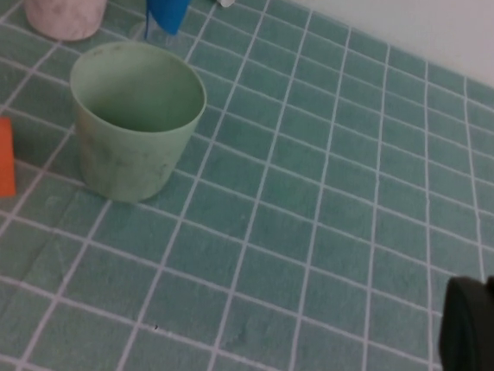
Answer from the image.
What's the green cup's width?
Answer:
0.075 m
